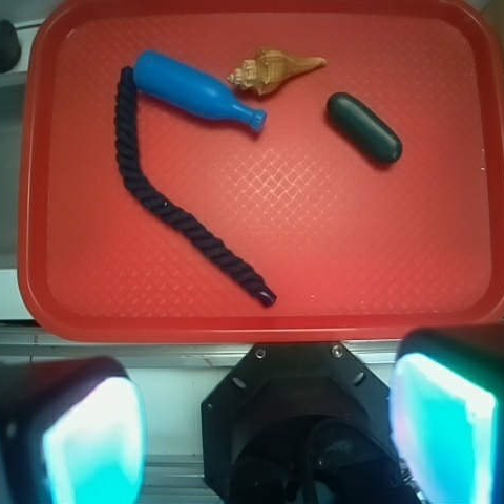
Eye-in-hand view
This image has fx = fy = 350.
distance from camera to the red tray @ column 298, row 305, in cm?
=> 27.9 centimeters
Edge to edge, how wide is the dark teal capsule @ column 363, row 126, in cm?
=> 2.7 centimeters
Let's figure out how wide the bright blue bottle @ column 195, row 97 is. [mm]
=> 32 millimeters
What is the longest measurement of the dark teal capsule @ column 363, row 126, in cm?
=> 7.3 centimeters
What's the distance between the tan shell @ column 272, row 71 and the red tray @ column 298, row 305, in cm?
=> 18.3 centimeters
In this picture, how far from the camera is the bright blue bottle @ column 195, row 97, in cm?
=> 26.1 centimeters
